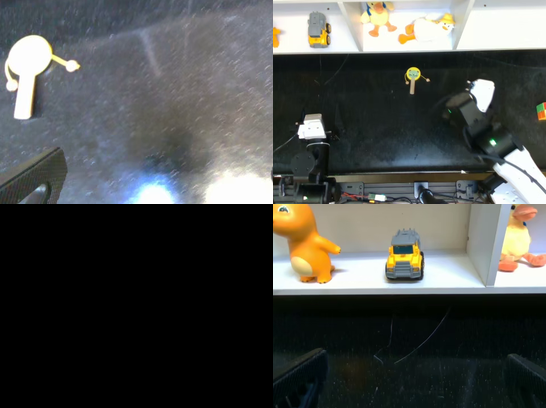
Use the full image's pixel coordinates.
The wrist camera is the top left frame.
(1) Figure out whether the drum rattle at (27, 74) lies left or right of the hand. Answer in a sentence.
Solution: The drum rattle at (27, 74) is positioned to the gripper's left.
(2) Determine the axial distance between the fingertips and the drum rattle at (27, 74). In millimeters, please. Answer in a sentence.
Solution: The gripper's remaining advance to be level with the drum rattle at (27, 74) is 164 millimeters.
